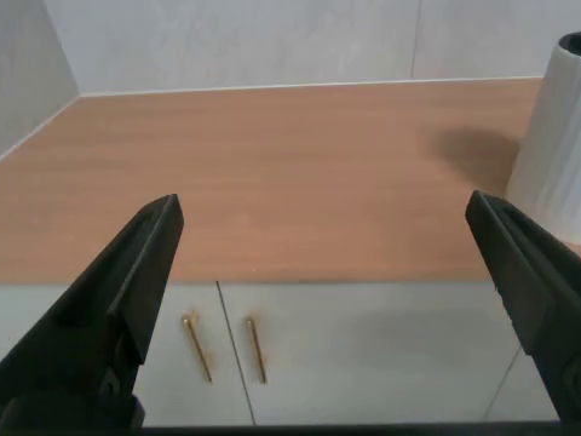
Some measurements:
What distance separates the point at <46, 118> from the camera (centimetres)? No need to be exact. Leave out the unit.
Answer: 84
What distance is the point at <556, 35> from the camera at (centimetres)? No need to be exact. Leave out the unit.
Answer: 83
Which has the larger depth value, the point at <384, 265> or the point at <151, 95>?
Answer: point at <151, 95>
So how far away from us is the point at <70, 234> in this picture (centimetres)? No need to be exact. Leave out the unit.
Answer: 52
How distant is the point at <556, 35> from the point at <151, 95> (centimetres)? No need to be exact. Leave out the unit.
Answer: 91
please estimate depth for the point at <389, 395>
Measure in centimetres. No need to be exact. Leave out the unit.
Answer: 66
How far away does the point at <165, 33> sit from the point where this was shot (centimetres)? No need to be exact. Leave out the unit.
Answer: 86
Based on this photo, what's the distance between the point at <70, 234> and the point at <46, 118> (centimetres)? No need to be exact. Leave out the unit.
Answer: 45
